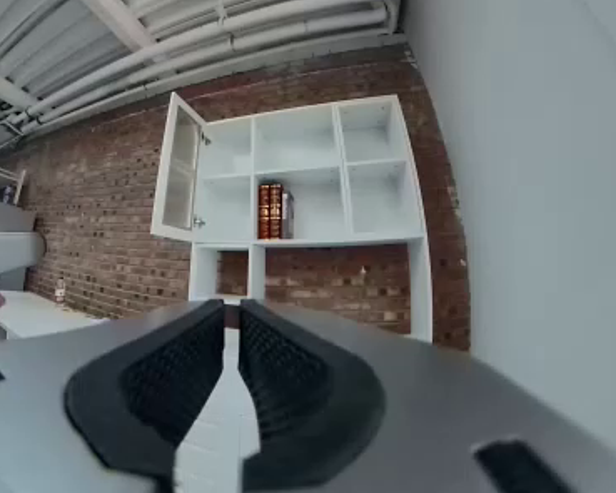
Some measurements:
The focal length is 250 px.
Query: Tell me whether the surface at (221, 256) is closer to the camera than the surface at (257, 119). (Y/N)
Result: N.
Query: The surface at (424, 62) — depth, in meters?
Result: 1.28 m.
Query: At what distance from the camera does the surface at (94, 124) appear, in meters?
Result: 1.67 m.
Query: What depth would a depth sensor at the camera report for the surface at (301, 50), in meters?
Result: 1.44 m.
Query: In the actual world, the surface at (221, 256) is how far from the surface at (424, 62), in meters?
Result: 1.67 m.
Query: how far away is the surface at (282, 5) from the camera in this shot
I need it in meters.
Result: 1.02 m.
